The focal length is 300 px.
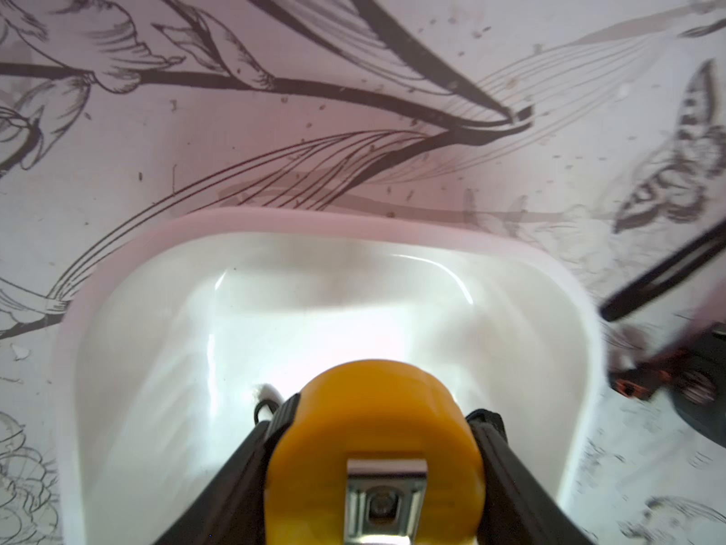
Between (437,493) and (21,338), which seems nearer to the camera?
(437,493)

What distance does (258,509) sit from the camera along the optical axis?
7.9cm

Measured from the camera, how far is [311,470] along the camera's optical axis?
0.231 feet

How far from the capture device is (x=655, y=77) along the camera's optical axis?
14.3 cm

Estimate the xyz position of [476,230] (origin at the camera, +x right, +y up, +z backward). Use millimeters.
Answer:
(58, 20, -152)

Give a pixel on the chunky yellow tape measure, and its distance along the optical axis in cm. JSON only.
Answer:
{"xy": [369, 439], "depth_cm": 7.0}

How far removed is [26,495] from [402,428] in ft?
0.68

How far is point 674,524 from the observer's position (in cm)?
22.7

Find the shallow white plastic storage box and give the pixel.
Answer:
(312,219)

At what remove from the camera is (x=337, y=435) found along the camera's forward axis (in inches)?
2.74

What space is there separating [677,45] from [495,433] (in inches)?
7.68

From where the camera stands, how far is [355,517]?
0.237 ft

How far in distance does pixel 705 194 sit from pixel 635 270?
54 millimetres

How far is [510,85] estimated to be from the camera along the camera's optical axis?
137 mm

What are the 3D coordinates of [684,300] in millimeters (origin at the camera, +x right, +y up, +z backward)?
(197, -16, -177)

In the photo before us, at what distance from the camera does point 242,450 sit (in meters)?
0.08

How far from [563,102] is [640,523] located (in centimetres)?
28.9

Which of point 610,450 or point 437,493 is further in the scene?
point 610,450

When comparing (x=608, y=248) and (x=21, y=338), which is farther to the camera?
(x=608, y=248)
